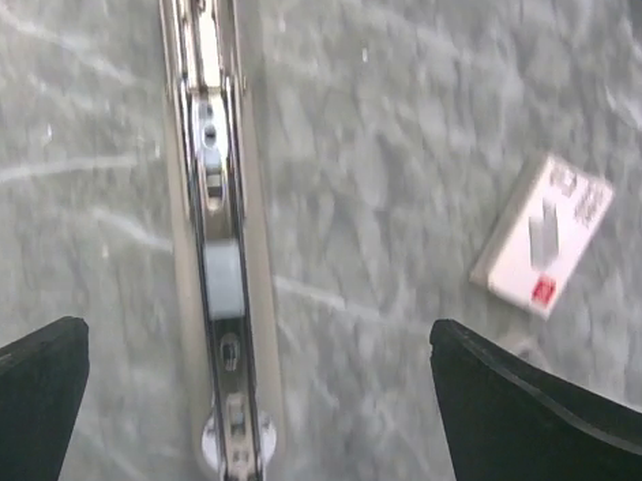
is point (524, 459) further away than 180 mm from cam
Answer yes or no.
no
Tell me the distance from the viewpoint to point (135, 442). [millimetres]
222
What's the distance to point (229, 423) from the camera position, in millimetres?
199
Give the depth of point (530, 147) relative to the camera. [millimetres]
235
